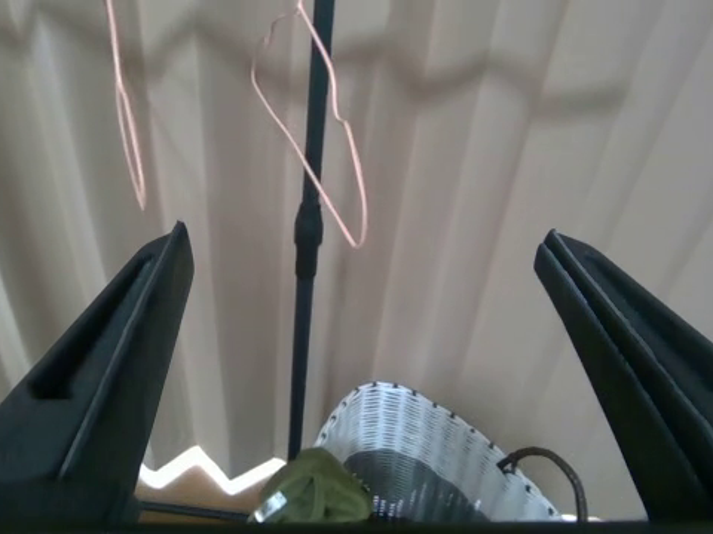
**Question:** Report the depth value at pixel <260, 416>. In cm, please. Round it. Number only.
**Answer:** 96

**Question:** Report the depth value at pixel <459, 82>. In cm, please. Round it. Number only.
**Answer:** 58

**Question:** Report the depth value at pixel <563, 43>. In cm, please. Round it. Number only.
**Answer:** 56

